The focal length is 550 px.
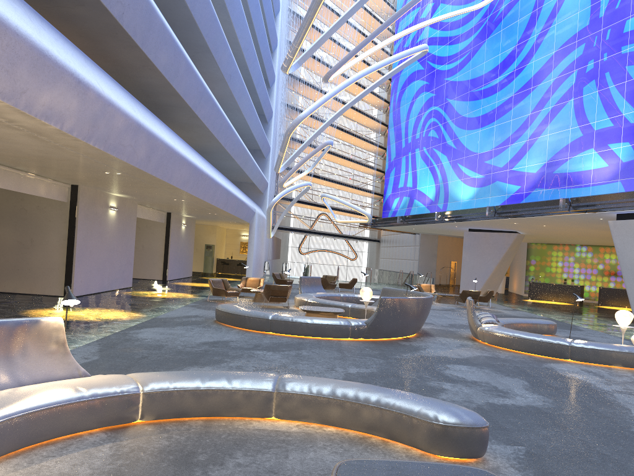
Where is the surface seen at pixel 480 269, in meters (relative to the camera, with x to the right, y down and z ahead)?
(10.05, 0.81, 33.68)

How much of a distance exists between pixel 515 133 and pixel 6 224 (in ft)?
75.1

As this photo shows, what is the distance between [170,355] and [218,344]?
1460mm

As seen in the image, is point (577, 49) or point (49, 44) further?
point (577, 49)

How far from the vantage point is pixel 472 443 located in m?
4.96

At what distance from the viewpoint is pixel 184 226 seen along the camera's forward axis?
30.3 meters

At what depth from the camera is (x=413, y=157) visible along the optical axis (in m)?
38.2

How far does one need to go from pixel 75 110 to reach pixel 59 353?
15.3ft

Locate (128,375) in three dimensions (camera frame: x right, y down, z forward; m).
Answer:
(-1.97, 1.24, 5.74)

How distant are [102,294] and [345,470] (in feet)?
53.9

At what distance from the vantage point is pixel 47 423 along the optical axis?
467 centimetres

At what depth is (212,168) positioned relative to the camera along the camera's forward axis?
20.8 m

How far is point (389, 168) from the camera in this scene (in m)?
41.9

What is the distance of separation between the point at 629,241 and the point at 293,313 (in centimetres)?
1348

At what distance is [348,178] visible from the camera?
2167 inches

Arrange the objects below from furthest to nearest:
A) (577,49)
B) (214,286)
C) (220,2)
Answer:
1. (577,49)
2. (220,2)
3. (214,286)

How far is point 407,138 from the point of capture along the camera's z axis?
39364mm

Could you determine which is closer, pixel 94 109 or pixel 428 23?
pixel 94 109

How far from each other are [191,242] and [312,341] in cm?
2209

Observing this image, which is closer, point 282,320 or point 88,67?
point 88,67

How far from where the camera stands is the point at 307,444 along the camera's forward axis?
5.18m

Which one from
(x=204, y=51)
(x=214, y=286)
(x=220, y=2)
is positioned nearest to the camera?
(x=214, y=286)

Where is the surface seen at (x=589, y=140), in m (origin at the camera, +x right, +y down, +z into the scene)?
(11.38, -4.85, 22.90)
